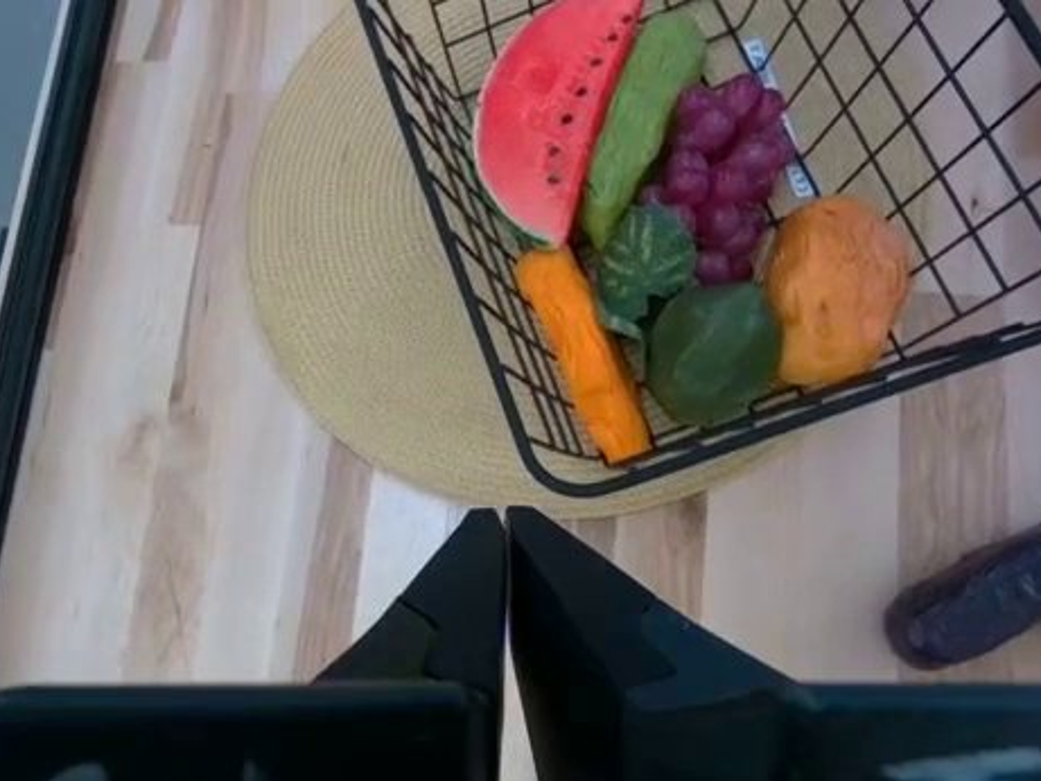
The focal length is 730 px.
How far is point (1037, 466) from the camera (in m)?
0.340
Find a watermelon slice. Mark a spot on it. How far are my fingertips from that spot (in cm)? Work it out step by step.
Where the fingertips would meet: at (499, 541), depth ≈ 11.0 cm
Watermelon slice: at (547, 91), depth ≈ 36.9 cm
Ahead = object depth − fingertip depth = 36.9 − 11.0 = 25.9 cm
Right of the fingertips ≈ 4.9 cm
Down from the fingertips ≈ -18.2 cm
Straight-line distance = √(ahead² + right² + down²) = √(25.9² + 4.9² + (-18.2)²) = 32.0 cm
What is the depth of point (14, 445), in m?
0.445
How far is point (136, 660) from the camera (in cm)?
41.1
